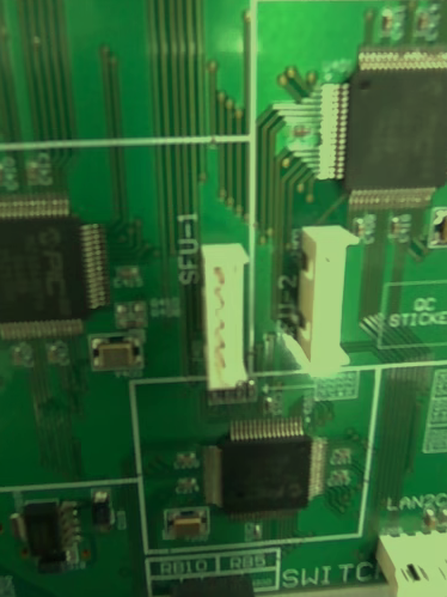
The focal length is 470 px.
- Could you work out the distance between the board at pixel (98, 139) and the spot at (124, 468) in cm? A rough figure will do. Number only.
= 4
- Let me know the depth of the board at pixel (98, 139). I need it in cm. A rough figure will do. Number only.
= 4
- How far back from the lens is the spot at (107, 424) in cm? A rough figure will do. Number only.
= 5
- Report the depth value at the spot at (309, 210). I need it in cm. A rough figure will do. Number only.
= 4
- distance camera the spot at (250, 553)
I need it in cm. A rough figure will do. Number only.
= 6
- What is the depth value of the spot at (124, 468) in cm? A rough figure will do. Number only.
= 5
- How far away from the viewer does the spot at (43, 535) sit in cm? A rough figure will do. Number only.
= 5
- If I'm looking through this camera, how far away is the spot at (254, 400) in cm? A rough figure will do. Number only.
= 5
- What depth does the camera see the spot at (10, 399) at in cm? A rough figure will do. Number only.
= 5
